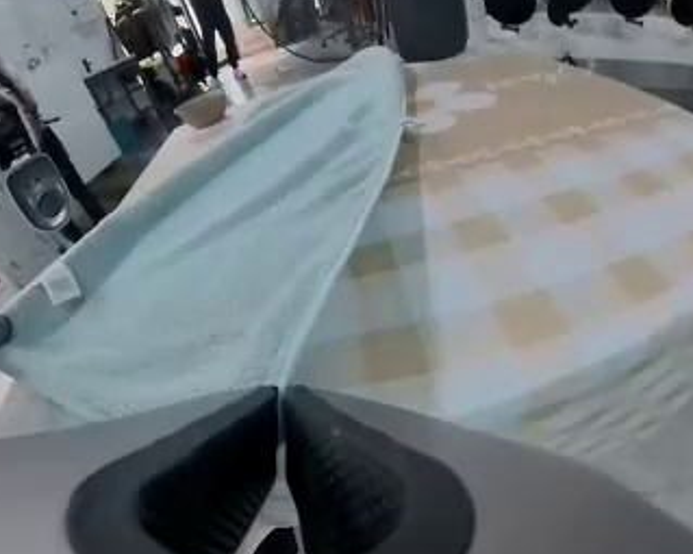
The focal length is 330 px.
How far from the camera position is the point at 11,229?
1637 millimetres

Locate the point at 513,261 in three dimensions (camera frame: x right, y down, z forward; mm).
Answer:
(101, -7, 193)

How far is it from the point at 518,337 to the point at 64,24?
3920 millimetres

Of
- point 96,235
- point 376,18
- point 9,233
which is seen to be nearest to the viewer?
point 96,235

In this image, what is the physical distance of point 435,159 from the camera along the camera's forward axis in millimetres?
288

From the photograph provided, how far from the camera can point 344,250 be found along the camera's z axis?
0.744 feet

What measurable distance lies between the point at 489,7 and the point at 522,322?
0.981 meters

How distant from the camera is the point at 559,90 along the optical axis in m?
0.341

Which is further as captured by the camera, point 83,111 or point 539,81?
point 83,111

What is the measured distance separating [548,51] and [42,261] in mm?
3215

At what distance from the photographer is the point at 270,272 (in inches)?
8.47

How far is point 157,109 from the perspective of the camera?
302.4 cm

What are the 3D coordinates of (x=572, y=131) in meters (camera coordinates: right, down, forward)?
(0.223, -0.129, 0.274)

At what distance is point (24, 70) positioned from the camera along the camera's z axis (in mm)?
1492

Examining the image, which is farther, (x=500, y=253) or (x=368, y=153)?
(x=368, y=153)

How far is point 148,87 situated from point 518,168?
4.037 meters

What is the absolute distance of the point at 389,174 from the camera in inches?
11.29

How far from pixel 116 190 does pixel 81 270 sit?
2.514m

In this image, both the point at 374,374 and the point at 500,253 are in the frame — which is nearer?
the point at 374,374

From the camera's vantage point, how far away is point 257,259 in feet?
0.739

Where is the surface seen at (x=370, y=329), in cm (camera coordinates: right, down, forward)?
(1.3, 2.9, 18.3)

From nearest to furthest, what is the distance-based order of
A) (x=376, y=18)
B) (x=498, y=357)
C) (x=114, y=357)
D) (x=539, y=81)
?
1. (x=498, y=357)
2. (x=114, y=357)
3. (x=539, y=81)
4. (x=376, y=18)

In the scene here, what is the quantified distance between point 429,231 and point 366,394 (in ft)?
0.393
